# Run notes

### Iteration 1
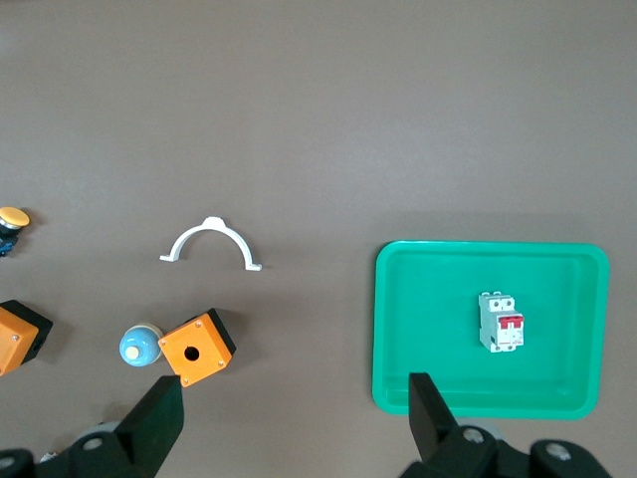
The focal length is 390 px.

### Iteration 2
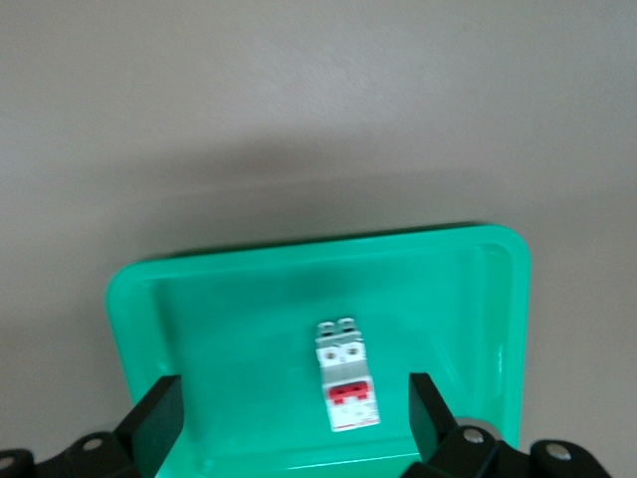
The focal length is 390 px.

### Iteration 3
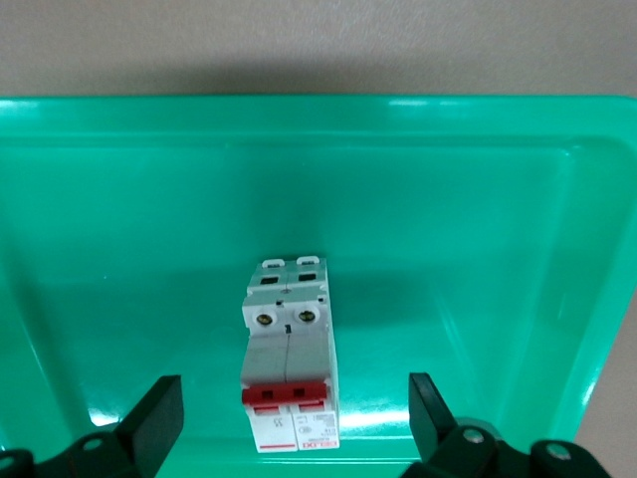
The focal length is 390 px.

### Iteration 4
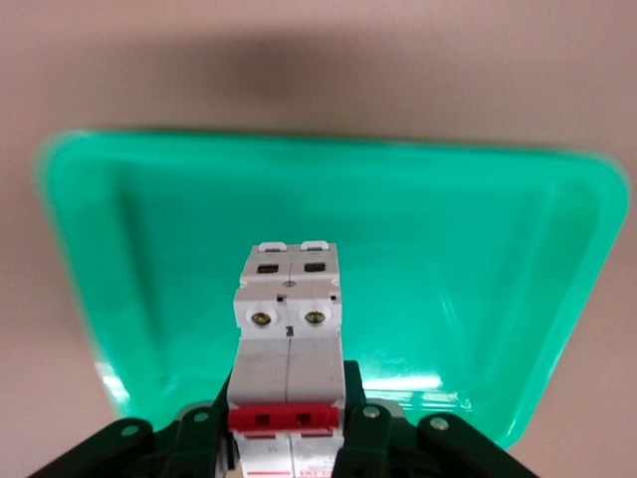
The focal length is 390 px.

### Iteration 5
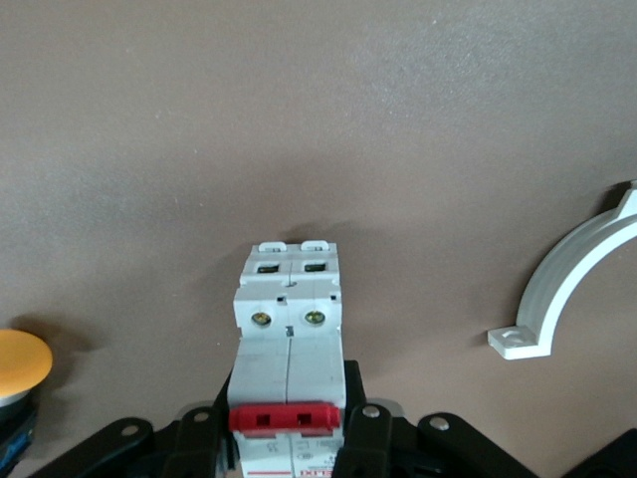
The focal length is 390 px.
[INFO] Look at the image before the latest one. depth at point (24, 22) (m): 0.205
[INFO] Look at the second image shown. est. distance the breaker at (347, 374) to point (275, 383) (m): 0.096
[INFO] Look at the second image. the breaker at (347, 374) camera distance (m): 0.288
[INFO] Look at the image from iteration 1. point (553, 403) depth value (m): 0.578
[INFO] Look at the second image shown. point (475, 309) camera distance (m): 0.341
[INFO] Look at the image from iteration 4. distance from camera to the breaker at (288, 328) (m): 0.131
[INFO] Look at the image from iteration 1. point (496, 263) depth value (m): 0.576
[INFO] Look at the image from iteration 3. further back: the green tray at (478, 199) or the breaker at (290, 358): green tray
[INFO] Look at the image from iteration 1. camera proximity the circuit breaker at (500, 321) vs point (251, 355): circuit breaker at (500, 321)
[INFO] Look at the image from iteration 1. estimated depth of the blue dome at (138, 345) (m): 0.564
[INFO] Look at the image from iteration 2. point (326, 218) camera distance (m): 0.312
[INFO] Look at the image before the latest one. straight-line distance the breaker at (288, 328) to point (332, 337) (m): 0.016
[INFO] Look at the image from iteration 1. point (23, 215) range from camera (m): 0.579
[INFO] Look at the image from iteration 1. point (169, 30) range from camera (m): 0.558
